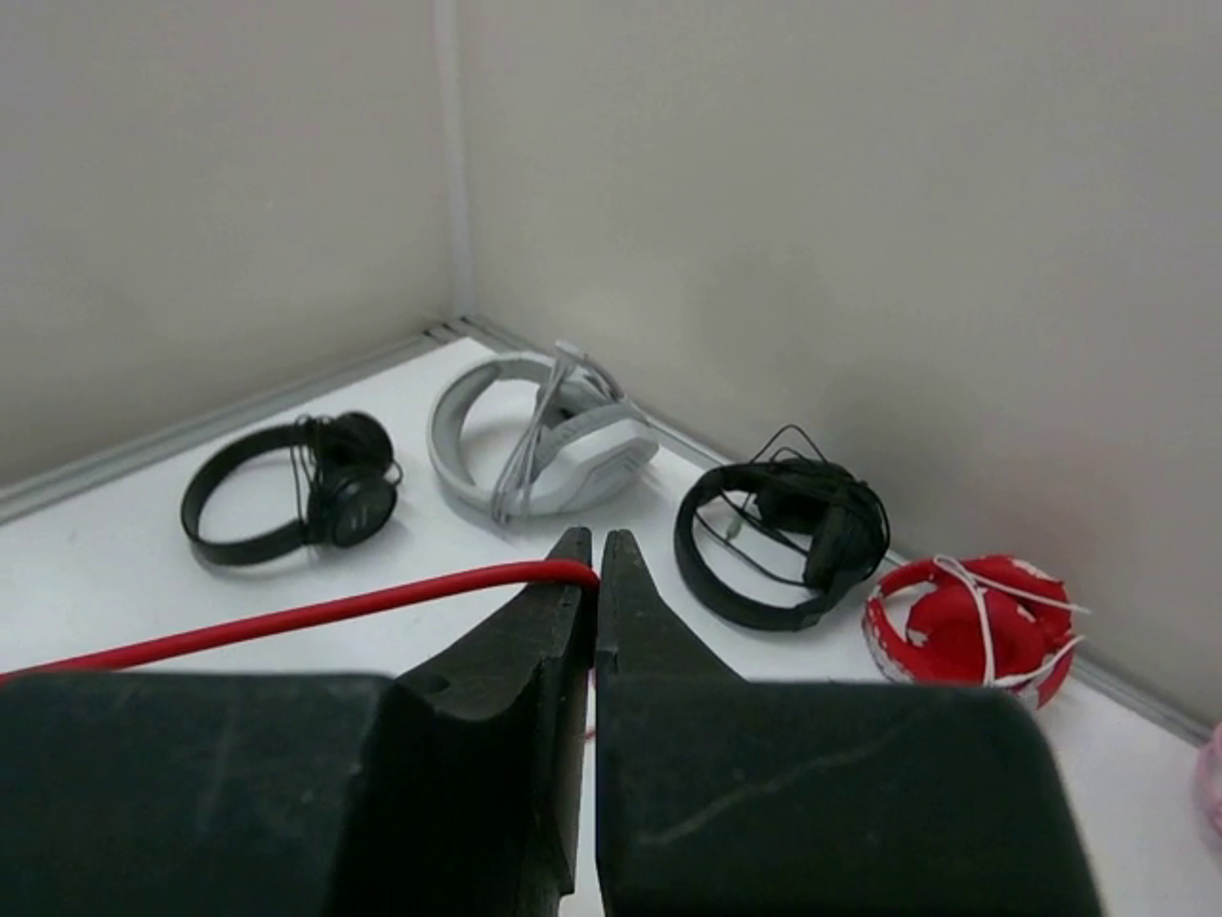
### With the gripper opened to 14 centimetres, will the grey headset fit between the fingers?
no

### Depth to the grey headset, please.
about 61.4 centimetres

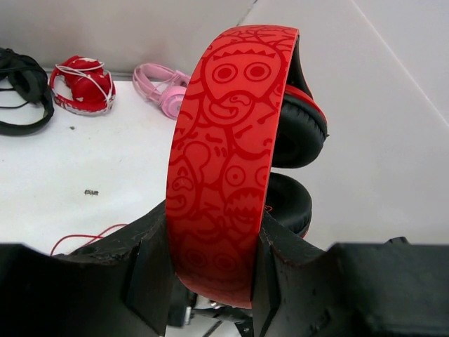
### With the gripper opened to 7 centimetres, will the red headband at (226,126) fit between the fingers?
yes

### Depth to the red headband at (226,126), please.
about 9.8 centimetres

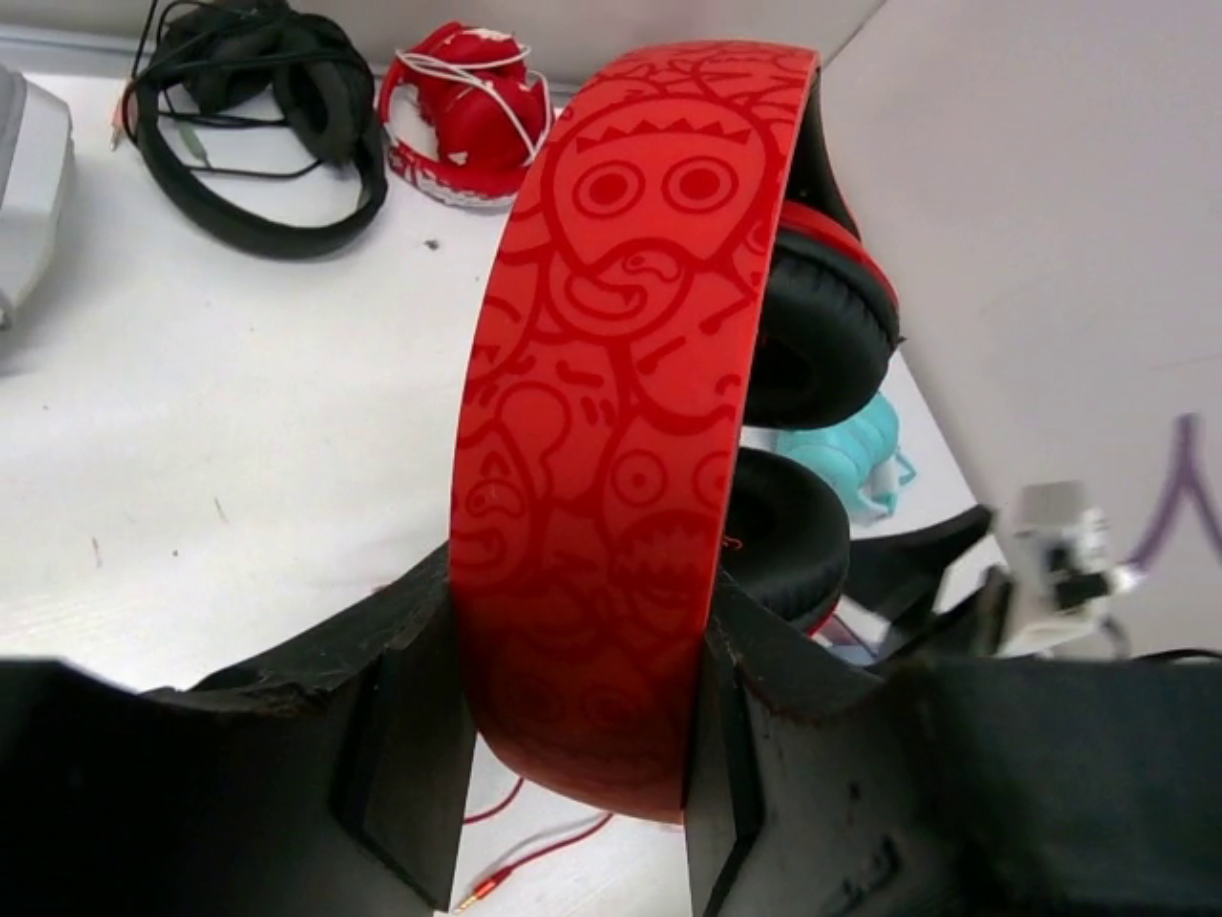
### Depth to the red headband at (600,421), please.
about 9.6 centimetres

